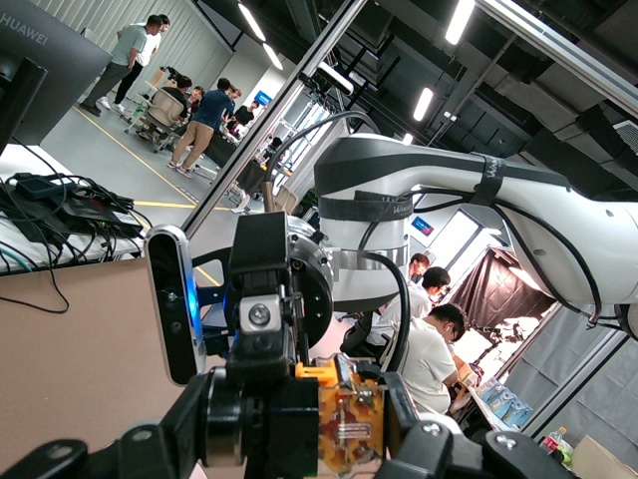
Input: The spot at (272, 366) or the spot at (106, 333), which one's closer? Format: JSON
Output: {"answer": "spot at (272, 366)"}
Input: The switch at pixel (351, 423) is how far from the camera, in centimetres? Format: JSON
Output: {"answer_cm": 14.3}
Input: Which of the spot at (309, 58) and the spot at (90, 58) is the camera farther from? Format: JSON
Output: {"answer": "spot at (309, 58)"}
Input: What distance separates the spot at (91, 287) from the switch at pixel (351, 423), in centimetres? Format: JSON
Output: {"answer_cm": 86.9}
Input: Which of the spot at (242, 275) or the spot at (91, 287) is the shorter distance from the camera? Format: JSON
Output: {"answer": "spot at (242, 275)"}
